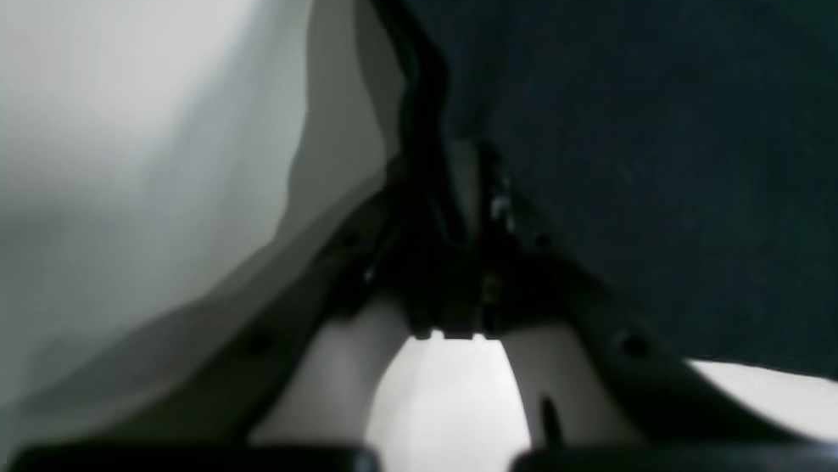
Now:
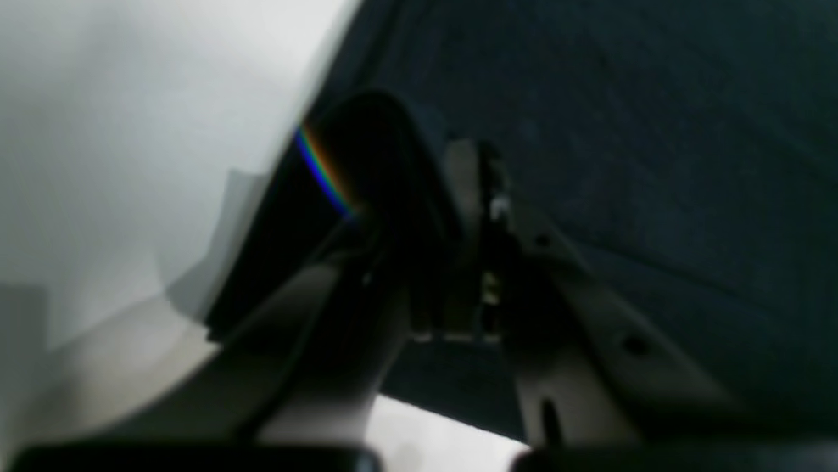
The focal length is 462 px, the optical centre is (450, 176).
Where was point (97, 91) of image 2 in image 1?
out of view
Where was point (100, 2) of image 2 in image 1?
out of view
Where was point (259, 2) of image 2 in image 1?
out of view
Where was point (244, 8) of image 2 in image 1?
out of view
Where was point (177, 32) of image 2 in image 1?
out of view
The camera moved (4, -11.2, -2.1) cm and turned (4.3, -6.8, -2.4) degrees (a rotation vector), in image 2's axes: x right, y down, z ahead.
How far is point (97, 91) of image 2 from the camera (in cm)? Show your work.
Same point in image 1: out of view, so can't triangulate
Estimated depth ≈ 13.8 cm
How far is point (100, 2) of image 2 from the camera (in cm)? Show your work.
Same point in image 1: out of view, so can't triangulate
Estimated depth ≈ 14.3 cm
